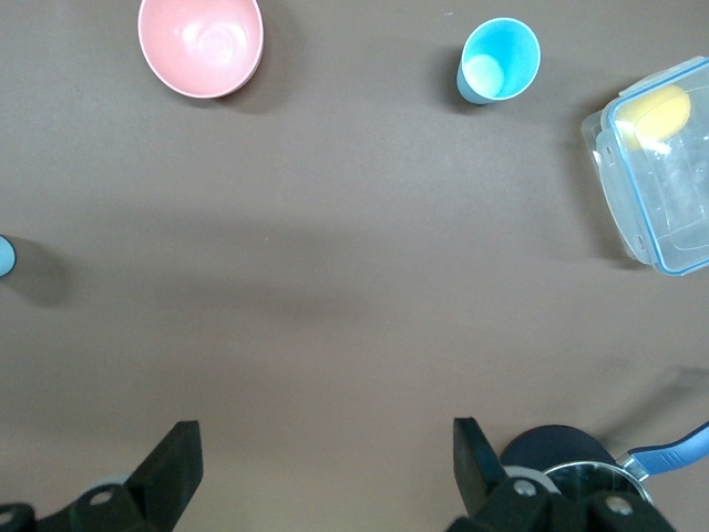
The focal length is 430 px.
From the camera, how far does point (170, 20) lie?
0.465m

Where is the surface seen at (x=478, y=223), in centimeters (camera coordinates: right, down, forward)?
(14.8, -5.4, 52.4)

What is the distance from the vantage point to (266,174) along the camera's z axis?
523 mm

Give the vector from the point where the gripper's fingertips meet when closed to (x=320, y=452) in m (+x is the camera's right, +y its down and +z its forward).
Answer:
(-0.040, 0.199, 0.433)

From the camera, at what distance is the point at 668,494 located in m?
0.584

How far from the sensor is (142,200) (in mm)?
535

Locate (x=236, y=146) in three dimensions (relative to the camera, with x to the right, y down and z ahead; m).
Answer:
(-0.146, -0.146, 0.518)

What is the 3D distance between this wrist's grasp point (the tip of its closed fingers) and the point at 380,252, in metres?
0.383

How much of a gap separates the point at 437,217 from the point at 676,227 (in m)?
0.276

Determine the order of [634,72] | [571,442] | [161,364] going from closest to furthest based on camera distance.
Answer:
1. [634,72]
2. [571,442]
3. [161,364]

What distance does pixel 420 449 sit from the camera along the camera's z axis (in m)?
0.590

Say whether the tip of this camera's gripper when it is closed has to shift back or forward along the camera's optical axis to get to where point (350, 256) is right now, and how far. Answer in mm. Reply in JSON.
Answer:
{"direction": "forward", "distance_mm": 375}

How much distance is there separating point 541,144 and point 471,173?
0.286 ft

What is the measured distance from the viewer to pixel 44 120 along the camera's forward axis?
1.706 feet

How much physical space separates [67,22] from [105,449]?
56.0 cm

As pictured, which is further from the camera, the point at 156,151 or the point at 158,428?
the point at 158,428

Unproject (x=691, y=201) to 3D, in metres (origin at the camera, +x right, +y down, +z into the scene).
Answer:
(0.383, -0.076, 0.486)

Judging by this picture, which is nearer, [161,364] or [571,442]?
[571,442]

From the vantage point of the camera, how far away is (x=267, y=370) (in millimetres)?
575

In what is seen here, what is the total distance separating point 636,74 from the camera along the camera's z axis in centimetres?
48.4

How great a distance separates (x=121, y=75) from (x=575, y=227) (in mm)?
577

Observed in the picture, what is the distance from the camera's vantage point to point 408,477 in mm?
600

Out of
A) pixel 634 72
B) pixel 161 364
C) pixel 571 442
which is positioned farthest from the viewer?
pixel 161 364

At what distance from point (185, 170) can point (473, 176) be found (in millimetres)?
351

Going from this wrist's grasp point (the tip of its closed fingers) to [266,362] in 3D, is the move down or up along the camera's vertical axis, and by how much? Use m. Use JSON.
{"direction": "down", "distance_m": 0.067}

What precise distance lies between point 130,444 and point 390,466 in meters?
0.372

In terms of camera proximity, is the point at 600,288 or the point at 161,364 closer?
the point at 600,288
